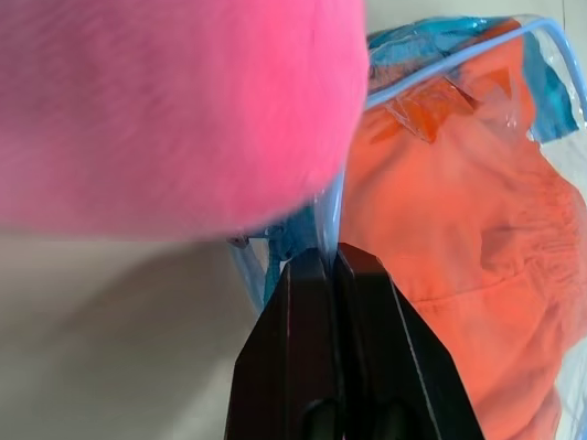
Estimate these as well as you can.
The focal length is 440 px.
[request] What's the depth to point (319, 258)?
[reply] about 7.6 cm
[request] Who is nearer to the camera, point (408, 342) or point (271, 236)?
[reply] point (408, 342)
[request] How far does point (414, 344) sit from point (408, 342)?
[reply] about 0.1 cm
